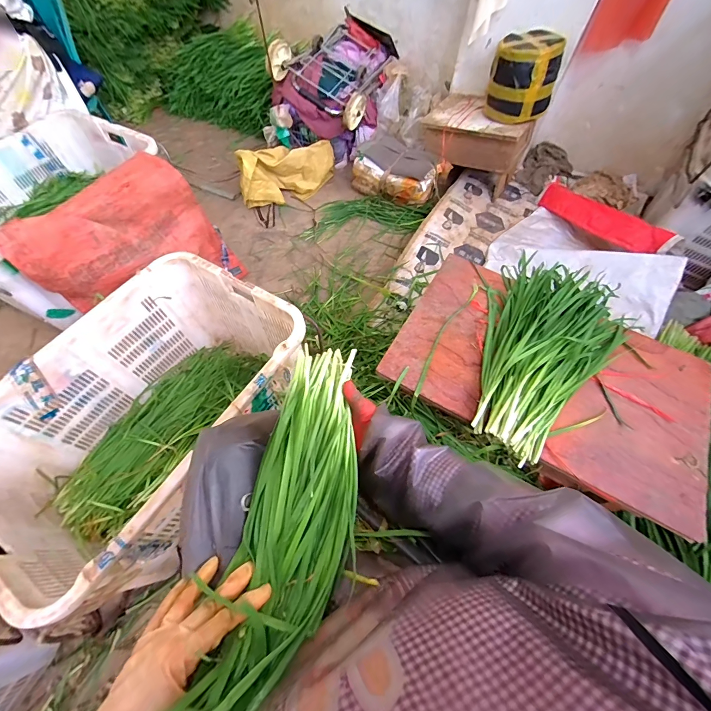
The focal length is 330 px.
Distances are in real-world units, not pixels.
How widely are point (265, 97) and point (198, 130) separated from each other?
1.348 feet

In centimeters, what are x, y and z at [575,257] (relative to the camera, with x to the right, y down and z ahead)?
(80.2, -35.8, 121.8)

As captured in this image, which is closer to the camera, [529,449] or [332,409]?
[332,409]

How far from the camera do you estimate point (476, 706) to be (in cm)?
19.6

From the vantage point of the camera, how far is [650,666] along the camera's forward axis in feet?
0.610

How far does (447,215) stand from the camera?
144.4 cm

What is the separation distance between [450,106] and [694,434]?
1.605 m

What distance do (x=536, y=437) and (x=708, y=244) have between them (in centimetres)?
127.2

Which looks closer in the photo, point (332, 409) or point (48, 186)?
point (332, 409)

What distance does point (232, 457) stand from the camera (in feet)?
1.432

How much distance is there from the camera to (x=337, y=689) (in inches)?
8.74

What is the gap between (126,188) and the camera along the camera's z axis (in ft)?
3.426

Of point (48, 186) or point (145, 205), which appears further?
point (48, 186)

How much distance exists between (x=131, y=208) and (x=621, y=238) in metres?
1.733

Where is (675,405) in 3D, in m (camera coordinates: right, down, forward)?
(0.632, 0.100, 0.660)

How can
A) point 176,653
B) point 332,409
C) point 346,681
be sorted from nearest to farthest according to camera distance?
point 346,681
point 176,653
point 332,409

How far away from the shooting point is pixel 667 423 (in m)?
0.639

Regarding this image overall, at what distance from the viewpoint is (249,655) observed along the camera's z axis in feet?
1.048

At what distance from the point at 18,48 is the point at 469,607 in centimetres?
203.3

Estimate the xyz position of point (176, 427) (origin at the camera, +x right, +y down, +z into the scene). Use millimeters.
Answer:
(-478, 193, 893)

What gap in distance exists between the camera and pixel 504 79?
51.70 inches

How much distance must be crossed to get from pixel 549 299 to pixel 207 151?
1841 mm

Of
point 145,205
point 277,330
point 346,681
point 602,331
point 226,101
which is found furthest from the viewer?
point 226,101
